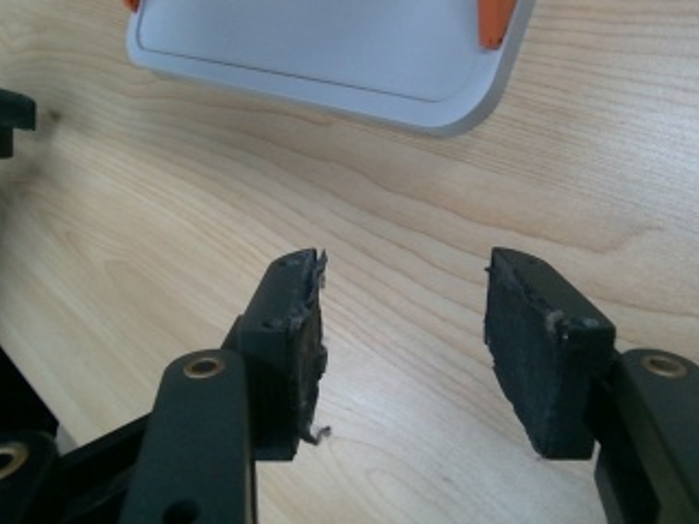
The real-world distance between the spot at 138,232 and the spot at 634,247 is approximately 11 inches.
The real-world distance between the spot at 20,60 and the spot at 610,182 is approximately 18 inches.
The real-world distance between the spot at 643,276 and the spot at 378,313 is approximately 4 inches.
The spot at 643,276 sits 6 inches from the camera.
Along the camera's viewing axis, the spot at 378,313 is 8 inches out.
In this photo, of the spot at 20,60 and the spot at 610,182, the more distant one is the spot at 20,60.
